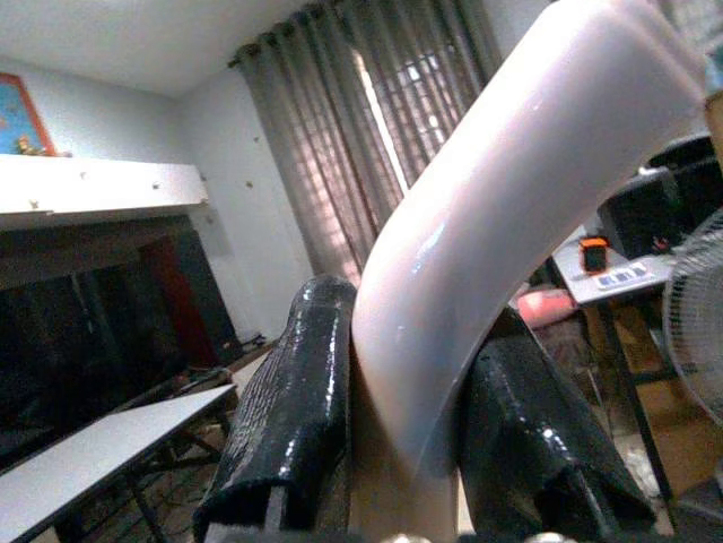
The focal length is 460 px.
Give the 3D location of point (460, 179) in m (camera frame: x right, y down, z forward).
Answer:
(0.014, -0.012, 0.064)

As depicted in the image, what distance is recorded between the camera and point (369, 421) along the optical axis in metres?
0.070

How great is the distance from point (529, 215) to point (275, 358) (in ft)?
0.136

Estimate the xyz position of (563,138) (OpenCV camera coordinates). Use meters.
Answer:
(0.027, -0.017, 0.061)

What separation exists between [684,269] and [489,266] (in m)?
0.787

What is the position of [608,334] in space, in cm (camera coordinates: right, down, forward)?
(51.9, 14.2, 95.2)

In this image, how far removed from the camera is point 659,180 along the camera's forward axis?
1.073 metres

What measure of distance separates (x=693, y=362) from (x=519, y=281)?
79.5cm

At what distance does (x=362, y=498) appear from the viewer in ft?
0.241

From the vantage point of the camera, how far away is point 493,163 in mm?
63

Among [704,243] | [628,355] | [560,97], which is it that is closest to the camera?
[560,97]

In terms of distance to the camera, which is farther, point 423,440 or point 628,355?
point 628,355

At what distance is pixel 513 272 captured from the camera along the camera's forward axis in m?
0.064

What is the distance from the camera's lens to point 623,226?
108.2 cm

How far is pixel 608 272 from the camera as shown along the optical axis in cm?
106.0

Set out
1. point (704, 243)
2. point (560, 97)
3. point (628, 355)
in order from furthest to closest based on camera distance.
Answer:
point (628, 355) > point (704, 243) > point (560, 97)

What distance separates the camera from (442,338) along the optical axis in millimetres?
65

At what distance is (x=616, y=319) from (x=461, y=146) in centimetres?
106.4

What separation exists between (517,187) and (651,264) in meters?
1.107

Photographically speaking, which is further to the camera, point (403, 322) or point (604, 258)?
point (604, 258)

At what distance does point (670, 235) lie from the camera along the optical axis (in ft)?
3.433
